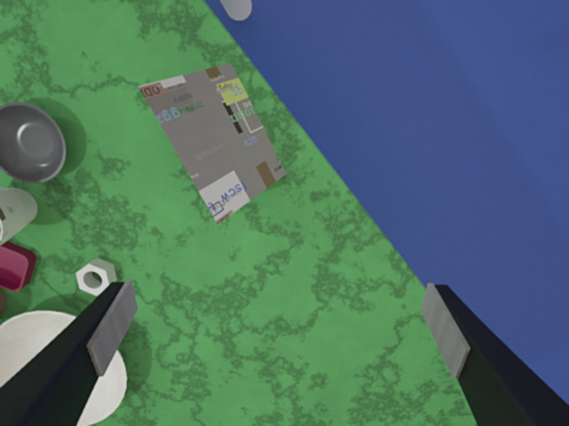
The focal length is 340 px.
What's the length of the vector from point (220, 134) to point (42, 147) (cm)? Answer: 23 cm
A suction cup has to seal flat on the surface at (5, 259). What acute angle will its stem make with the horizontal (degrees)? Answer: 90 deg
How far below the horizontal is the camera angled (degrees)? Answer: 74 deg
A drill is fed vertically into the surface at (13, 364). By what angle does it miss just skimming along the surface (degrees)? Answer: 49 deg
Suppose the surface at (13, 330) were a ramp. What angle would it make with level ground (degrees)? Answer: 47 deg
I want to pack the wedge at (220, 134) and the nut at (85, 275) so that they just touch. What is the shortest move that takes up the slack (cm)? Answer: 18 cm
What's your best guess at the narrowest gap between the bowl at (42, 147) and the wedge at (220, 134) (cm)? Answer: 13 cm
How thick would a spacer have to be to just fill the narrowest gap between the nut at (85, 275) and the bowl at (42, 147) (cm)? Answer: 11 cm
